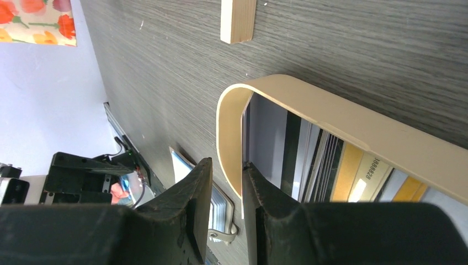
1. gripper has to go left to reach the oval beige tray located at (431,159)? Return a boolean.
false
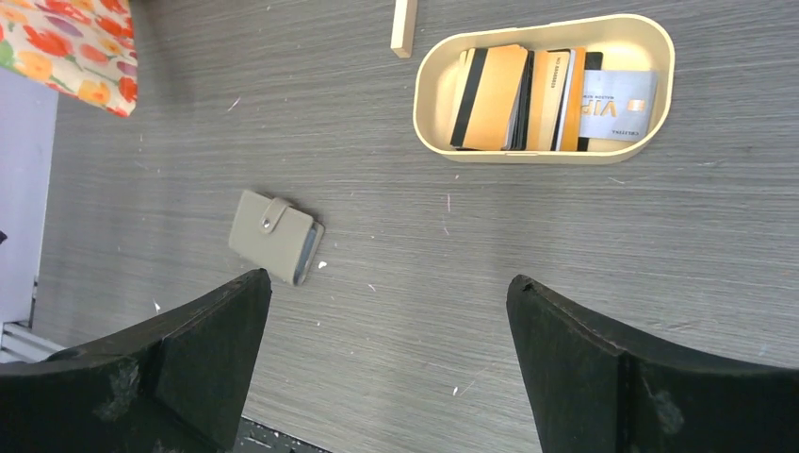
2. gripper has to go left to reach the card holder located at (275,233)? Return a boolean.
true
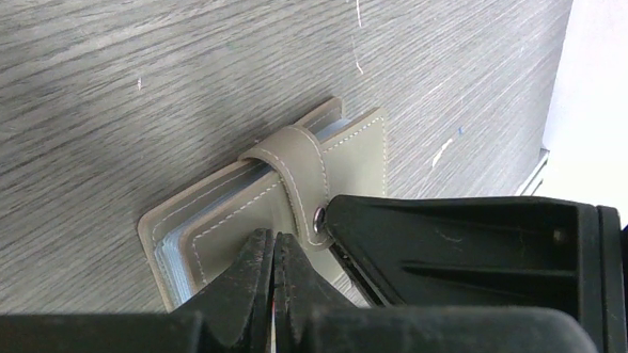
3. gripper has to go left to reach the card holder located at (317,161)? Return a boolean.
false
